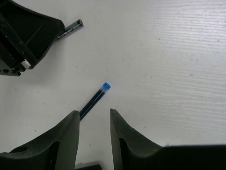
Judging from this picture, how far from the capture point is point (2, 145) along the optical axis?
0.301 meters

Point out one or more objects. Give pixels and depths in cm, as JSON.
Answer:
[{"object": "blue cap", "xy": [106, 87], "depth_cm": 24.6}]

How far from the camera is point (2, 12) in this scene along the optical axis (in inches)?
6.65

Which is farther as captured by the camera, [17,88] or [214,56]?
[17,88]

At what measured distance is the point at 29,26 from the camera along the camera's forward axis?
0.646ft

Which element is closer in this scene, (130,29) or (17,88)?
(130,29)

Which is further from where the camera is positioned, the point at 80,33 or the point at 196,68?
the point at 80,33

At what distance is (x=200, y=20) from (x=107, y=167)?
0.221 m

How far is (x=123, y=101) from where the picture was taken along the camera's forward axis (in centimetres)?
24.4

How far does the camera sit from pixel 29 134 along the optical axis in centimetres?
28.5

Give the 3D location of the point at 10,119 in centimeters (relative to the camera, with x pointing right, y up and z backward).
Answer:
(-16.9, -5.6, -29.2)

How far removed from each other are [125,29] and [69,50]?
0.271 feet

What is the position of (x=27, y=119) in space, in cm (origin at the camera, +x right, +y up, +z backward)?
(-13.6, -5.4, -28.4)

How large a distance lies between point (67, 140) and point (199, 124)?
182 mm

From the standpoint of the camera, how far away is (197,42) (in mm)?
218

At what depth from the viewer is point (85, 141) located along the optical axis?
0.262 meters

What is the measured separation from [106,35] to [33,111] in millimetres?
159

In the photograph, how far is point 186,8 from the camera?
0.218 m
